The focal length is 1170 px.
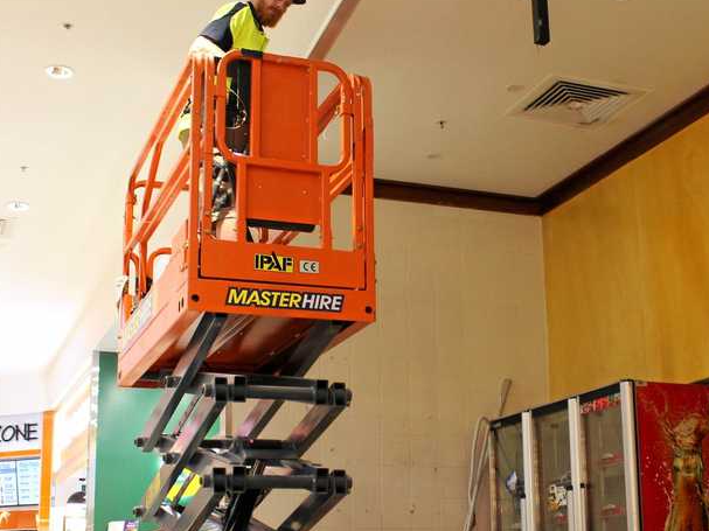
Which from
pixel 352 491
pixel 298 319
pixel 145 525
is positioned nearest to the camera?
pixel 298 319

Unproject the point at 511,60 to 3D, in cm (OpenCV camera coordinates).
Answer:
(94, -123, 704)

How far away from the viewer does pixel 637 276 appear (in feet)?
26.0

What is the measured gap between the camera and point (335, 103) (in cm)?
567

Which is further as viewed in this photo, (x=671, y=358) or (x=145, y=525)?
(x=145, y=525)

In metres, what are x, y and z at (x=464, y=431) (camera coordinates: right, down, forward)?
(0.82, 1.23, 8.65)

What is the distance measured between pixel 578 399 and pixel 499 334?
168 centimetres

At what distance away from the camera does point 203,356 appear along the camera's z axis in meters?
5.05

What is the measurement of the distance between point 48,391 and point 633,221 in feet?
38.6

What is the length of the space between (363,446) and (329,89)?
2602 mm

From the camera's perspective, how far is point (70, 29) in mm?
7392

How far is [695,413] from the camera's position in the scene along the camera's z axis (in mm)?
6923

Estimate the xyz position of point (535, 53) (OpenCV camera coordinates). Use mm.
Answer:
(1077, -1262, 6956)

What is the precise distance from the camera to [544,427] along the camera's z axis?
309 inches

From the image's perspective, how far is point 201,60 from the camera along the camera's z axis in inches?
200

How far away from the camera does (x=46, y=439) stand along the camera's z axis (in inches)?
715

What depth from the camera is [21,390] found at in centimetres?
1809

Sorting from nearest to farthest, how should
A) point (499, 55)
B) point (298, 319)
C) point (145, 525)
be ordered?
point (298, 319)
point (499, 55)
point (145, 525)

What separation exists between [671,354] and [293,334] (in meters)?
3.20

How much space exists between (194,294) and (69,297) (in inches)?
367

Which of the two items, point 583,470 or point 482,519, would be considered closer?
point 583,470

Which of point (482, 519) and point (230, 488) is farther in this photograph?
point (482, 519)

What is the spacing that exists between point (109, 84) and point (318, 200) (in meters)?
3.60
